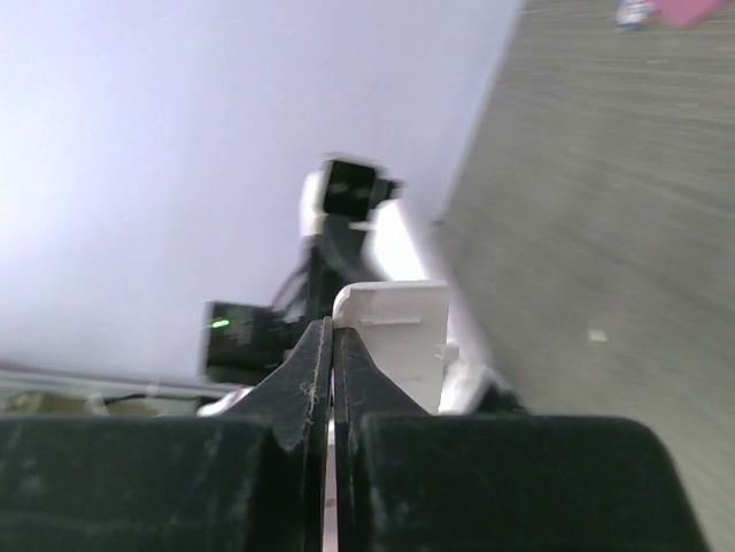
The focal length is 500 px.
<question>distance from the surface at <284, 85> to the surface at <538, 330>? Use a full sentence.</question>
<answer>The distance from the surface at <284, 85> to the surface at <538, 330> is 43.8 centimetres.</answer>
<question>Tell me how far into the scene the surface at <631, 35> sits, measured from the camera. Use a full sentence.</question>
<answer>Judging by eye, the surface at <631, 35> is 43.2 centimetres from the camera.</answer>
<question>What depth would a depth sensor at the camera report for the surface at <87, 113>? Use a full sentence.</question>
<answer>The depth of the surface at <87, 113> is 59.4 centimetres.</answer>
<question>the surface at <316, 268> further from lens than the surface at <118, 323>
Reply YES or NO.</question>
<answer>NO</answer>
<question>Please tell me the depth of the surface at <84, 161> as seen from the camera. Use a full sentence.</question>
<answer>The range from the camera to the surface at <84, 161> is 61.6 centimetres.</answer>
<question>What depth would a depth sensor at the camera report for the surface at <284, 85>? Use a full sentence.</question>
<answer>From the viewpoint of this photo, the surface at <284, 85> is 64.6 centimetres away.</answer>
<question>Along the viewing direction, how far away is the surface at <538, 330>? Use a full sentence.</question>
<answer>Measured from the camera, the surface at <538, 330> is 47.5 centimetres away.</answer>
